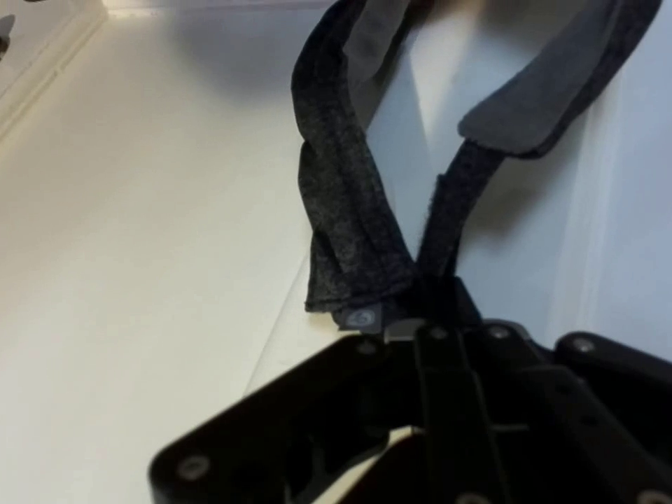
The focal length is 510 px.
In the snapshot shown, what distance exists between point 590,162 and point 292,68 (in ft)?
0.62

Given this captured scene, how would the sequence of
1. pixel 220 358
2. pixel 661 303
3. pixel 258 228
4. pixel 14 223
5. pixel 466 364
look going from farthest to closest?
pixel 14 223 > pixel 258 228 > pixel 220 358 > pixel 661 303 > pixel 466 364

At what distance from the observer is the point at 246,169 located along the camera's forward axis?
0.29 meters

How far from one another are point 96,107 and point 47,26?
11.4cm

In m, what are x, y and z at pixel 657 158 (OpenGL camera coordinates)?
(0.142, 0.041, -0.225)

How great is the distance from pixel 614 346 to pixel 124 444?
0.639 ft

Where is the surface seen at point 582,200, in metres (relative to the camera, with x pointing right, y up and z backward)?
(0.108, 0.023, -0.224)

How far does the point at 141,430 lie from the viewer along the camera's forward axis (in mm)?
222

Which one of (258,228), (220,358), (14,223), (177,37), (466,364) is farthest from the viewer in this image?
(177,37)

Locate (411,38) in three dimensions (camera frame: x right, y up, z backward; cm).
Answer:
(4.4, 12.4, -29.9)

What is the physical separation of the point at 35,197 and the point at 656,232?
0.34 metres

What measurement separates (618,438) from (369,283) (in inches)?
4.07

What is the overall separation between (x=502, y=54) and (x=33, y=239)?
0.942 ft

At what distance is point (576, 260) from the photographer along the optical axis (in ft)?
0.69

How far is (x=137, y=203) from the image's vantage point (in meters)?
0.30

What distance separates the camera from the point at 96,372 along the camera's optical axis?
0.799 ft

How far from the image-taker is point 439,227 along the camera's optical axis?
0.557 ft

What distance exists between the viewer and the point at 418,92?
27.8 centimetres

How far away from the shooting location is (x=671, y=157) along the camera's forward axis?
0.733 ft

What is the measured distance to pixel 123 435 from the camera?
22.2cm

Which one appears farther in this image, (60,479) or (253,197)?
(253,197)

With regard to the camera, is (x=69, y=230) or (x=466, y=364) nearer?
(x=466, y=364)
